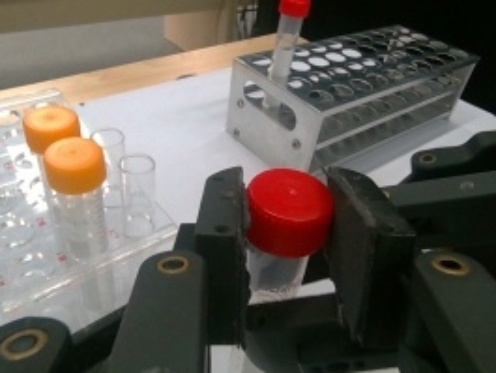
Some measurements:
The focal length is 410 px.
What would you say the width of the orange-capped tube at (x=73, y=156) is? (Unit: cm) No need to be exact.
2 cm
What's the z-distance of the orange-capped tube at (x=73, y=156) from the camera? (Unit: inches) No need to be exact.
6 in
